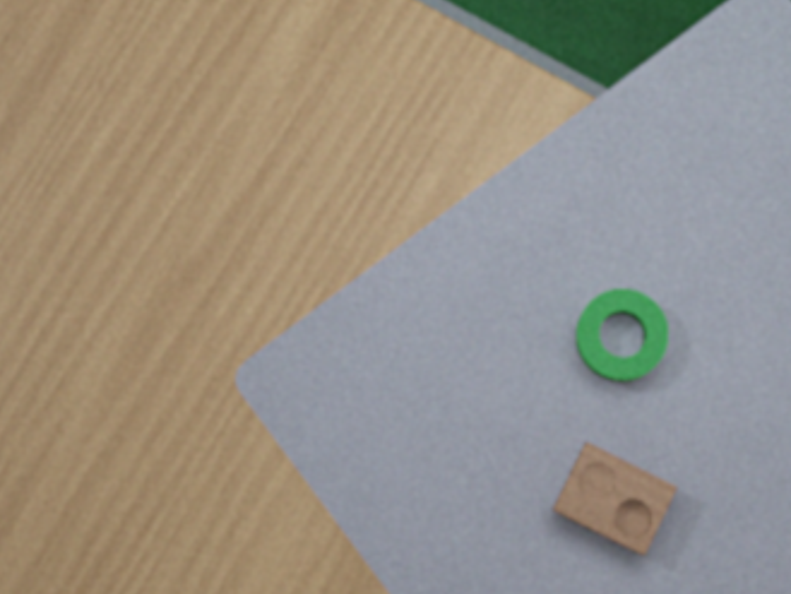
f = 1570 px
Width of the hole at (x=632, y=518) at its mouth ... 2.5 cm
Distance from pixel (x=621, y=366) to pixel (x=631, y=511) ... 9.8 cm
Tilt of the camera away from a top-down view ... 9 deg
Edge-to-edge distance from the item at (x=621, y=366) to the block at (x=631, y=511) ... 4.7 cm
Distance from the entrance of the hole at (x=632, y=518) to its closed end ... 1.0 cm
